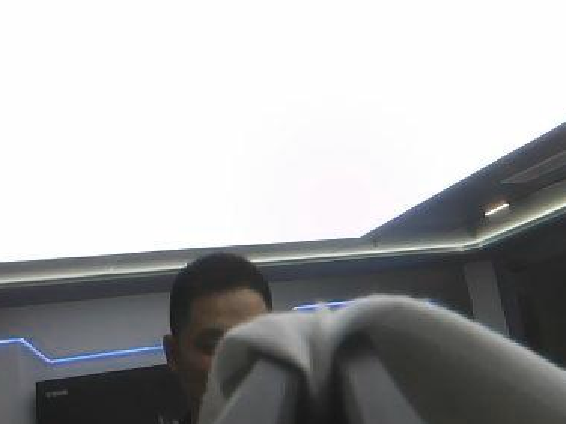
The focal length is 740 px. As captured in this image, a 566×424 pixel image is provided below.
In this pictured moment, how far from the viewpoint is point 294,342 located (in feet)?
0.364

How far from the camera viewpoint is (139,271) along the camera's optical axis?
4898 mm

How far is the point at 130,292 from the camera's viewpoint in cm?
491.4

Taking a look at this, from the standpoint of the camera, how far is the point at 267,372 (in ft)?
0.332

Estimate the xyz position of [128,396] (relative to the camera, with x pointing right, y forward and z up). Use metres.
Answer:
(-0.926, 4.586, -1.111)

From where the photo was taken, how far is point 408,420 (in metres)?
0.089

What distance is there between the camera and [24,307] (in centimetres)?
472.2

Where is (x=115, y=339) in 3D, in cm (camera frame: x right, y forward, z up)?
(-104.7, 475.1, -79.5)

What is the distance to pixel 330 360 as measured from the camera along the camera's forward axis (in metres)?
0.106

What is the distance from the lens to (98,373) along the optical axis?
462.7 centimetres

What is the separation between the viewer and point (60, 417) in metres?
4.430

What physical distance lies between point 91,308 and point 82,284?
0.168 meters

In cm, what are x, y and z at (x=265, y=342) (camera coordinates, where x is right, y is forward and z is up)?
(-0.3, 11.1, -1.9)
